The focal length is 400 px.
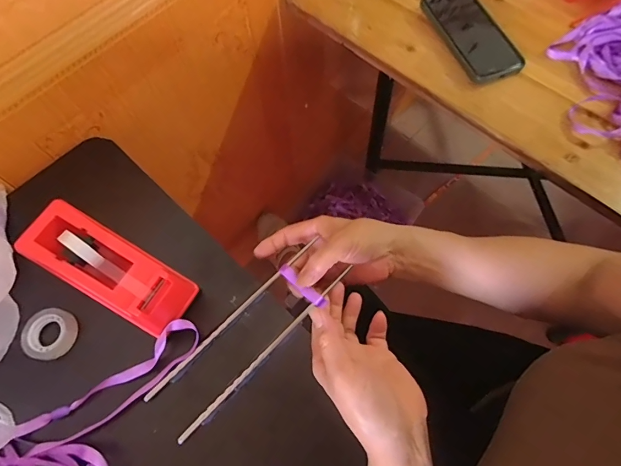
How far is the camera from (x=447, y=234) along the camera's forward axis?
0.420m

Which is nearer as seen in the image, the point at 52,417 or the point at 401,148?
the point at 52,417

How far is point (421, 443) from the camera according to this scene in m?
0.310

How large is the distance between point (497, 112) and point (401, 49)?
0.158 m

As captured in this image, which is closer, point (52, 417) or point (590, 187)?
point (52, 417)

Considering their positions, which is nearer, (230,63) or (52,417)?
(52,417)

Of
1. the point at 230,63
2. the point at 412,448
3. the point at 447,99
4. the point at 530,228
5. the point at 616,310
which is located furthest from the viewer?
the point at 530,228

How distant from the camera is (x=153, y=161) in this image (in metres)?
0.628

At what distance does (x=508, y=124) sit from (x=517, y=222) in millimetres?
932

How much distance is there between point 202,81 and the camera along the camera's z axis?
625mm

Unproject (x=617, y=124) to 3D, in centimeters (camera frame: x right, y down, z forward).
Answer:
(37.3, -13.1, 48.9)

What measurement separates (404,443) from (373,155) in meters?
0.919

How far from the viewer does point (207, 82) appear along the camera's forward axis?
0.636 metres

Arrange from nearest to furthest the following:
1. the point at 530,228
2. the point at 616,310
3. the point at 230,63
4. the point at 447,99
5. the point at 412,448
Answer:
1. the point at 412,448
2. the point at 616,310
3. the point at 447,99
4. the point at 230,63
5. the point at 530,228

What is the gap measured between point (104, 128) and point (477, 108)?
48.3 cm

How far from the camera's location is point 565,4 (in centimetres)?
57.6

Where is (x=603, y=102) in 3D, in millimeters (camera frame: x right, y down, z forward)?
(363, -162, 501)

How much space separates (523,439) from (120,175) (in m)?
0.483

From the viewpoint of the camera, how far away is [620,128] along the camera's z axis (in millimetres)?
477

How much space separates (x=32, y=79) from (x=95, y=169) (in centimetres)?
11.1

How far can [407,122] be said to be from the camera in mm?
1374

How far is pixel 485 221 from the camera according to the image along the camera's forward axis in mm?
1349

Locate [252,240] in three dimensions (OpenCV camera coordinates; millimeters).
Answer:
(-146, 20, 1027)
